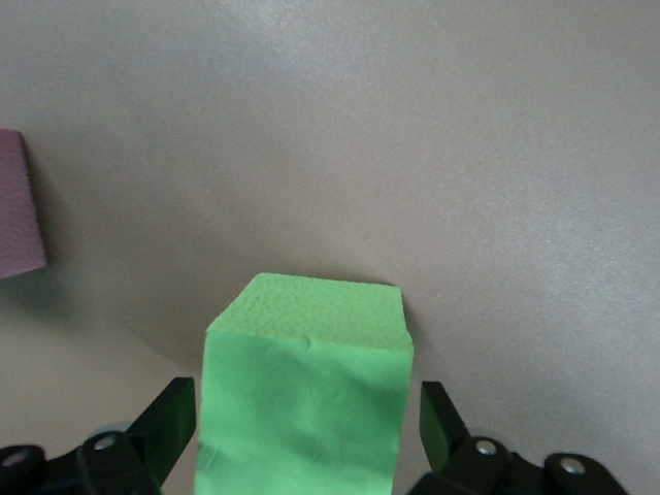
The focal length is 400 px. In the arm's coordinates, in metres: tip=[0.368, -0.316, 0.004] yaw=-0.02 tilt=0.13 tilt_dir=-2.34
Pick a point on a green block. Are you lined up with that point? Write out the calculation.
Green block: at (307, 356)
Spot straight below the gripper: (308, 403)
Gap right in the picture ~ 0.008 m
Gap up in the picture ~ 0.042 m
Picture right, in the arm's axes = (cos(yaw), sin(yaw)) = (cos(-0.02), sin(-0.02)) = (1.000, -0.020)
Picture up, in the arm's axes = (-sin(yaw), cos(yaw)) = (0.020, 1.000)
Move = gap right * picture right + gap up * picture up = 0.008 * (1.000, -0.020) + 0.042 * (0.020, 1.000) = (0.009, 0.042) m
New position = tip + move = (0.368, -0.316) + (0.009, 0.042) = (0.377, -0.274) m
Distance to move = sqrt(0.009**2 + 0.042**2) = 0.043 m
Lined up (within 0.02 m)? 0.043 >= 0.02, so no
